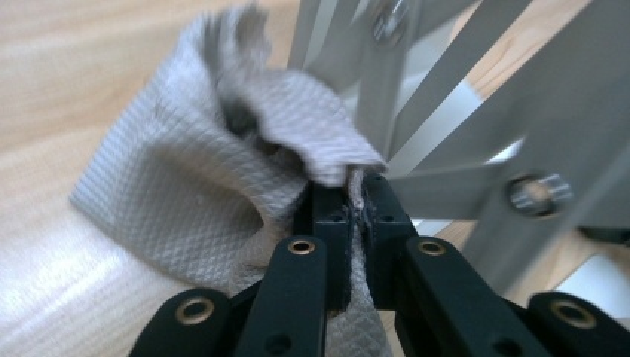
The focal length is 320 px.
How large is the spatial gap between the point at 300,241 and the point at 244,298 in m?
0.017

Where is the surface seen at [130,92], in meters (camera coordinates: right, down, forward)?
(-0.087, -0.041, 0.151)

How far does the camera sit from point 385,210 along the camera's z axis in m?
0.084

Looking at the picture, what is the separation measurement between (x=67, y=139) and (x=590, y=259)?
10.44 inches

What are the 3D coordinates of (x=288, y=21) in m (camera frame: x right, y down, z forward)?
(-0.016, -0.098, 0.200)

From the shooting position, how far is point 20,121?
0.437 ft

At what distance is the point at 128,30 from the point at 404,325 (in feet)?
0.613

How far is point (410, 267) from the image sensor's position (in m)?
0.068

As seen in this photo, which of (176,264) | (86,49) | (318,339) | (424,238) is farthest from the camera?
(86,49)

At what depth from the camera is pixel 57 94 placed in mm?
142

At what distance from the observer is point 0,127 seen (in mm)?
130

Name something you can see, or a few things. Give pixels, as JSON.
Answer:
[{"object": "grey cloth", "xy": [223, 179]}]

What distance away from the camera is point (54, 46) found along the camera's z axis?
152 mm

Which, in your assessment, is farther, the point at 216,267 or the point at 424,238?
the point at 216,267

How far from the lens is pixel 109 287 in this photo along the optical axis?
116 mm

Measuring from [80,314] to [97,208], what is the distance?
0.036 metres

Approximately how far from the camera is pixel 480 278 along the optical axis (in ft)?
0.200

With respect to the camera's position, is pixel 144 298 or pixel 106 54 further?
pixel 106 54
